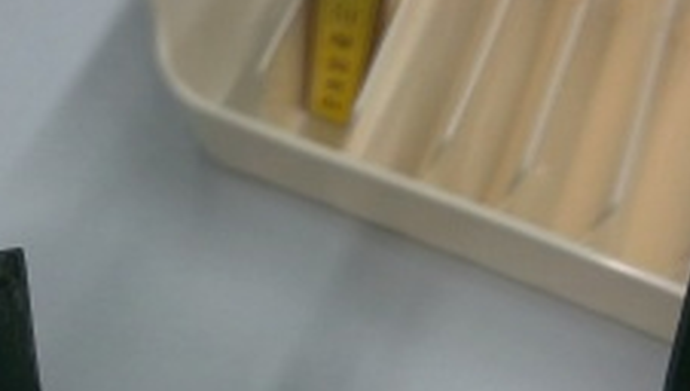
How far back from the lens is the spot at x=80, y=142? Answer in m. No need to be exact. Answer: It's roughly 0.24m from the lens.
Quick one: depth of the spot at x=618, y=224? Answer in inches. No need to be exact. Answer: That's 9in.
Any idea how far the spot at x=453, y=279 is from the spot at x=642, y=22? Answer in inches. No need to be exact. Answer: Around 5in.
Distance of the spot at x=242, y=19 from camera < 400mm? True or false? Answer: True.
